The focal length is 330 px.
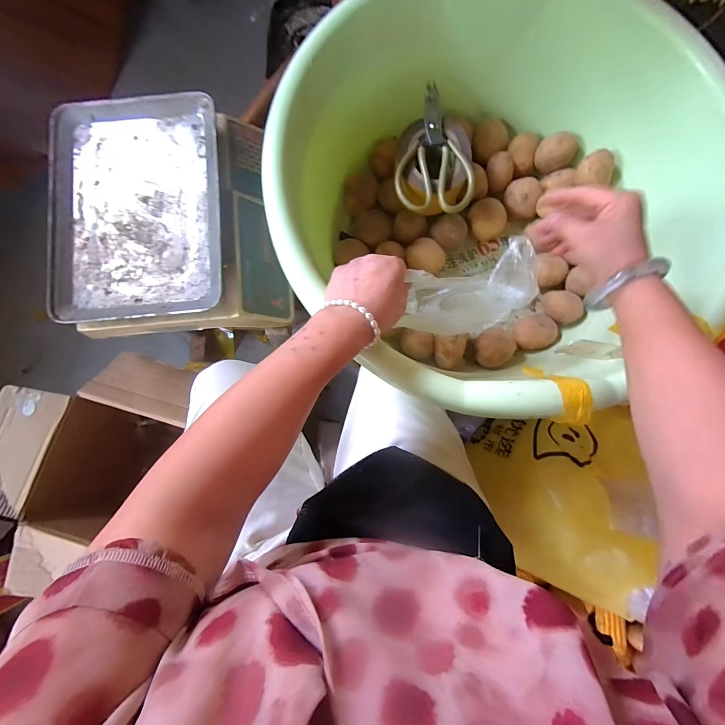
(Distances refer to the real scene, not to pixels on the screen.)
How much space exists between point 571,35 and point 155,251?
66.9cm

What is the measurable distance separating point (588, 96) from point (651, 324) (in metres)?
0.457

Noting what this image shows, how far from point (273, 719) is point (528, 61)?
2.547 ft

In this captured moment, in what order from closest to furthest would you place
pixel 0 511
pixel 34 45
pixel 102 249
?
1. pixel 102 249
2. pixel 0 511
3. pixel 34 45

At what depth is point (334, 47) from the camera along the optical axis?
0.404m

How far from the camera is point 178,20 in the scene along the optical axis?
3.755 ft

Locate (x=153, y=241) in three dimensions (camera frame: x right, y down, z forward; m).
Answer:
(-0.300, -0.175, 0.477)

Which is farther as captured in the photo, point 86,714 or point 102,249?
point 102,249

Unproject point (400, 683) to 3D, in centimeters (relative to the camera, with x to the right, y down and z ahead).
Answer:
(1.7, 14.5, 14.9)

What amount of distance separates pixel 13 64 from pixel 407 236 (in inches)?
53.25

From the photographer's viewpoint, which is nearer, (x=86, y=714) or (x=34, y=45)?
(x=86, y=714)

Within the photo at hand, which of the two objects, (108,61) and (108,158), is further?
(108,61)

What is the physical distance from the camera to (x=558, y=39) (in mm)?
480

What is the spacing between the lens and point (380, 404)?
0.487 meters

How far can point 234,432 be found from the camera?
0.236m

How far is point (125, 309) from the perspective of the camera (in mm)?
465

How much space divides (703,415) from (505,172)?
1.559 ft

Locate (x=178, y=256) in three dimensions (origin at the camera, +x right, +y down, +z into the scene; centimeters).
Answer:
(-26.4, -15.2, 47.6)

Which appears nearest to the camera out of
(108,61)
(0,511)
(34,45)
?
(0,511)

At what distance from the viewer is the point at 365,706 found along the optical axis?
0.145 metres

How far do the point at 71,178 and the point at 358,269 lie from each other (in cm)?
46.9

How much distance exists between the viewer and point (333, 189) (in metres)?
0.528

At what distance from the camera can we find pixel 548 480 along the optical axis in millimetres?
482
